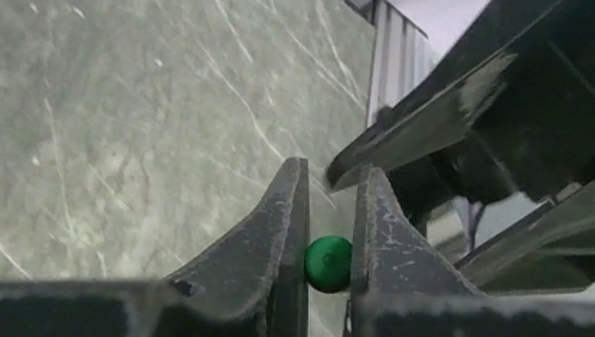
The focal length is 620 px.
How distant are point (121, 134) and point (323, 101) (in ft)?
0.73

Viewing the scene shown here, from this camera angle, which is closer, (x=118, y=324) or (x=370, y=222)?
(x=118, y=324)

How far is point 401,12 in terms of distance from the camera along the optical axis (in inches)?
31.02

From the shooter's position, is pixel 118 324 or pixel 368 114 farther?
pixel 368 114

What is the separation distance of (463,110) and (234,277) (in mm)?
141

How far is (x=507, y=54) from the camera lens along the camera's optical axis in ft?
0.61

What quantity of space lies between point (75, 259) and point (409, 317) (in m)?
0.37

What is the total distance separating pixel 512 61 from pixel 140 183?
0.30m

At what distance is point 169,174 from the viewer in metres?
0.45

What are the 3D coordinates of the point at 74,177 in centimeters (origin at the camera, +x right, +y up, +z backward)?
(-13.6, -0.5, -40.2)

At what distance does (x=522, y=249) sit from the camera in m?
0.17

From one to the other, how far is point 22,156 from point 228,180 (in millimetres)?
147

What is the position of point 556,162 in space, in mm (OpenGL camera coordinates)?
(91, 2, -210)

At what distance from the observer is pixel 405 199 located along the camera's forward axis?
0.58 metres

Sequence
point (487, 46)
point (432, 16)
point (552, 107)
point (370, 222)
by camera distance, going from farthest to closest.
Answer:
point (432, 16) → point (552, 107) → point (487, 46) → point (370, 222)

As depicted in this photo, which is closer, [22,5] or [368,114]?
[22,5]

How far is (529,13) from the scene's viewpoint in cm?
18.0

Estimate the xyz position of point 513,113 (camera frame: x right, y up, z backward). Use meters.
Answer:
(0.078, 0.020, -0.217)

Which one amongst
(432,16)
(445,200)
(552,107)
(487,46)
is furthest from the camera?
(432,16)

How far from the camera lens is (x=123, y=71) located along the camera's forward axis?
1.519ft

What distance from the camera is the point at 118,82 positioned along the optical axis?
0.46 metres

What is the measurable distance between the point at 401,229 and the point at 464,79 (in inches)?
3.90

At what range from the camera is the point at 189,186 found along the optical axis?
456mm
